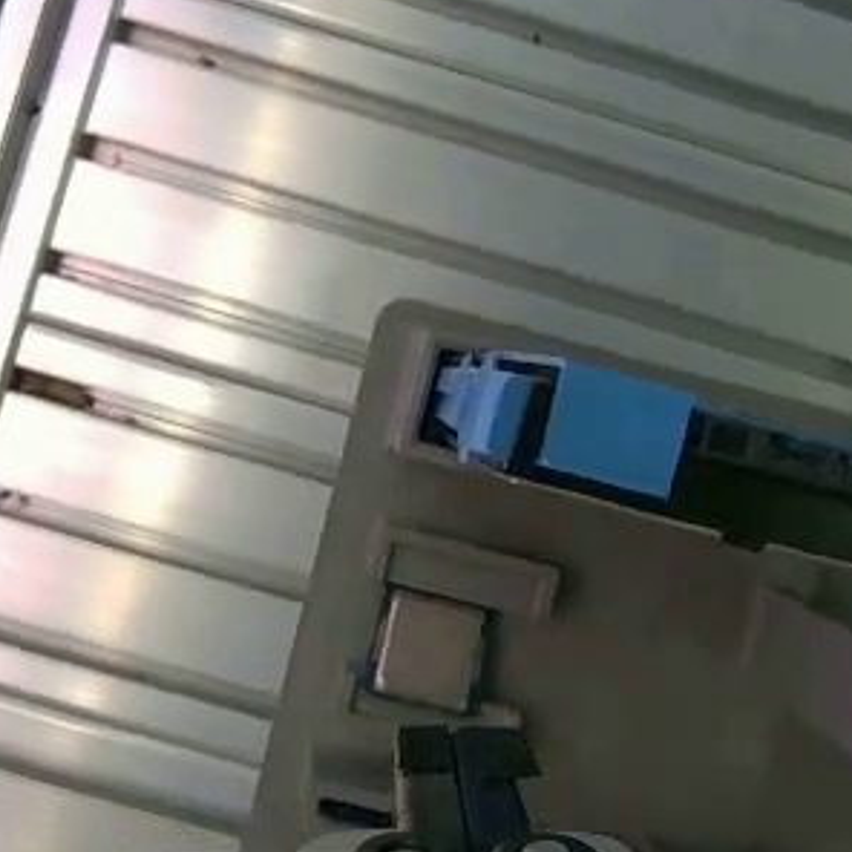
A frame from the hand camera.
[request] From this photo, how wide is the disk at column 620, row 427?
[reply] The span of the disk at column 620, row 427 from edge to edge is 2.6 centimetres.
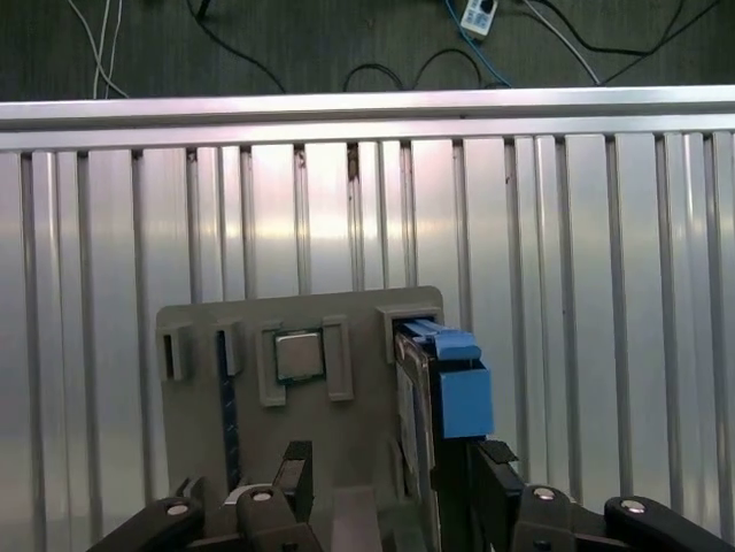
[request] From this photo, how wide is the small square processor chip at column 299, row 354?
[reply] The span of the small square processor chip at column 299, row 354 from edge to edge is 3.1 centimetres.
